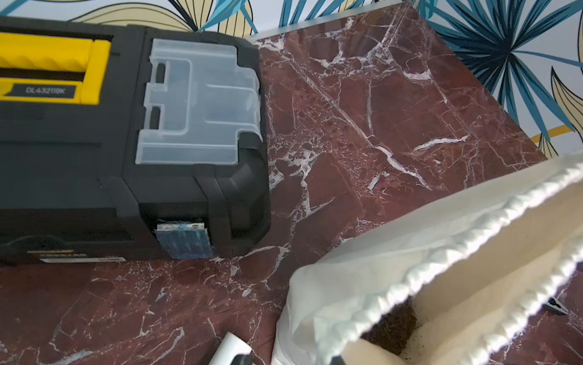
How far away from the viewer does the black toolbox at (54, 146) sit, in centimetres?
22
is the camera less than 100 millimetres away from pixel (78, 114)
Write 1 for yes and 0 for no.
0
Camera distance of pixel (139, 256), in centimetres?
33
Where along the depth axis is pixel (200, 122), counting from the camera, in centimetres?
25
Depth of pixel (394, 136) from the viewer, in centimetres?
53
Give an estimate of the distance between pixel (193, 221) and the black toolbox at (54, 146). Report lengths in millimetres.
117
